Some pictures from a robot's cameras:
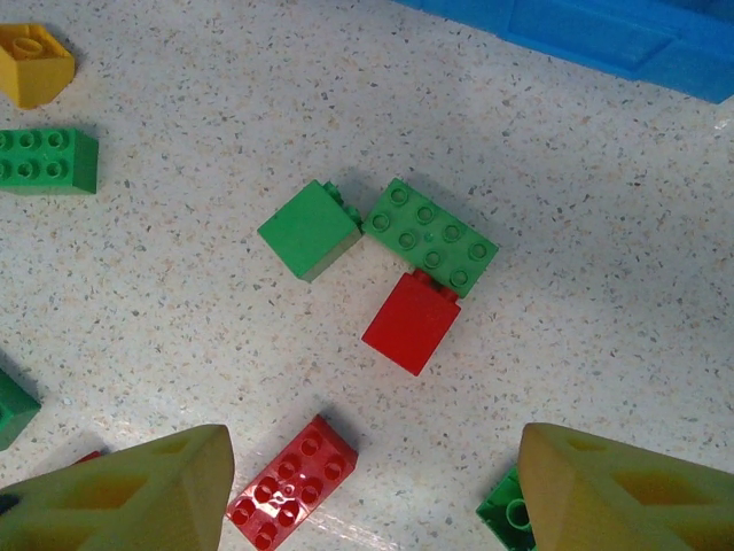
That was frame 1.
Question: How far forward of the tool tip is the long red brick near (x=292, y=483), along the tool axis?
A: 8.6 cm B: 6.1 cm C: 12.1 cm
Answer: A

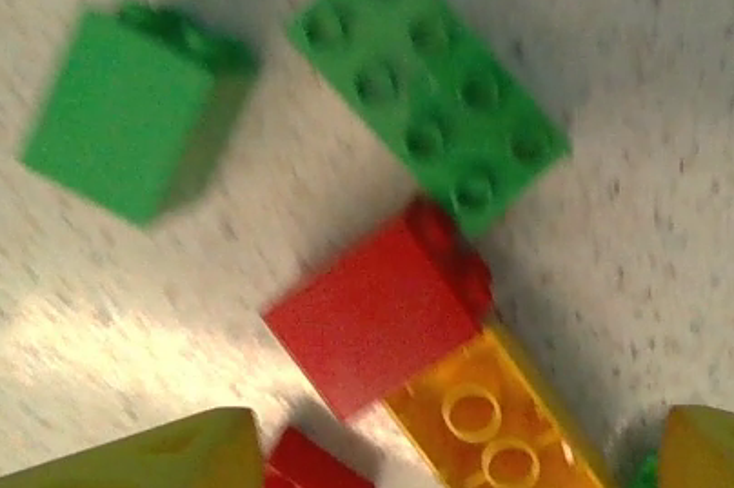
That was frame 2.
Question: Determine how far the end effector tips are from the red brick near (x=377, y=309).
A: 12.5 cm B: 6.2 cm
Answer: B

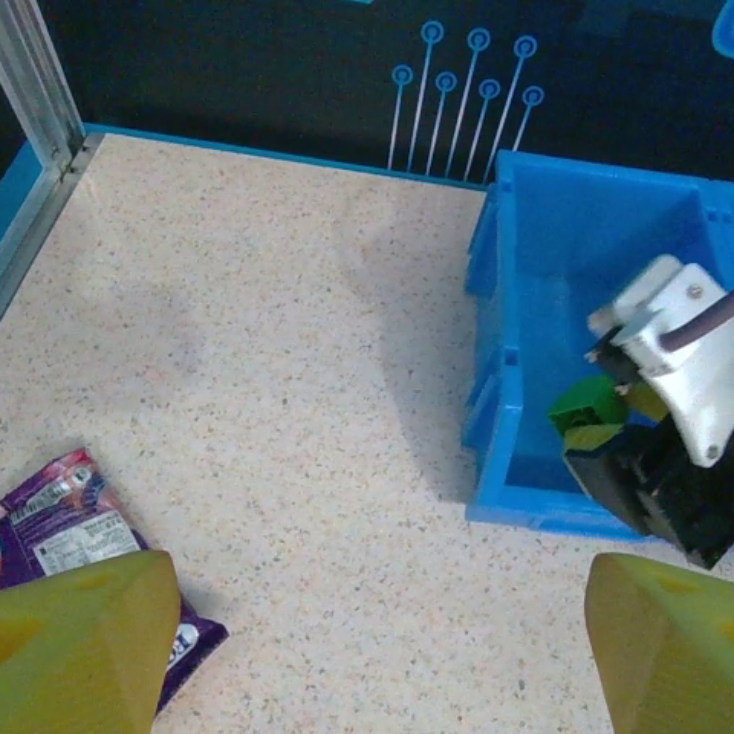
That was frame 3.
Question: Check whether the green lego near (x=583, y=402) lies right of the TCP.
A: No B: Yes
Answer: B

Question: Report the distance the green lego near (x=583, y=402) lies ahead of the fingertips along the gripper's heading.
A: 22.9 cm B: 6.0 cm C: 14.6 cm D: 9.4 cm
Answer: A

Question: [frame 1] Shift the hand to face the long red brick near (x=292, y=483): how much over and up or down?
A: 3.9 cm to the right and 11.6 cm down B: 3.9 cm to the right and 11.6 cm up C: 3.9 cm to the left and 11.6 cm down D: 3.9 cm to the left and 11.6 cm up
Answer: C

